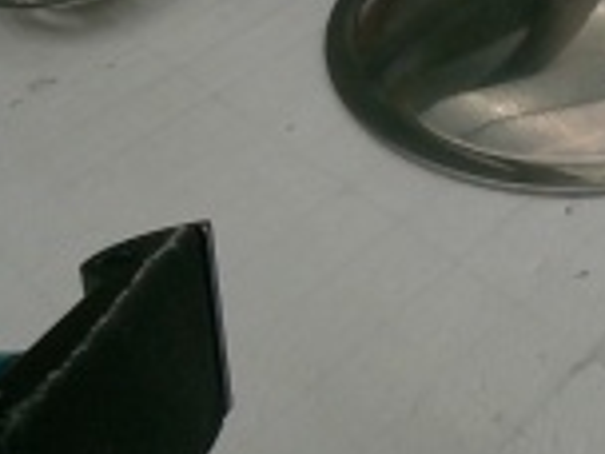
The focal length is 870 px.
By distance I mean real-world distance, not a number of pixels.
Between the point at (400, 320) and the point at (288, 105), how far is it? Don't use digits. nine centimetres
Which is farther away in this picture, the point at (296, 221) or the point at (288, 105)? the point at (288, 105)
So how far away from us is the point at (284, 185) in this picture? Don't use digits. twenty-three centimetres
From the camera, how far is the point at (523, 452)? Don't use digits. sixteen centimetres
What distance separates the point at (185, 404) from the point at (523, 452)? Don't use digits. nine centimetres
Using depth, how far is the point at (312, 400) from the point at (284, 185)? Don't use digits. seven centimetres
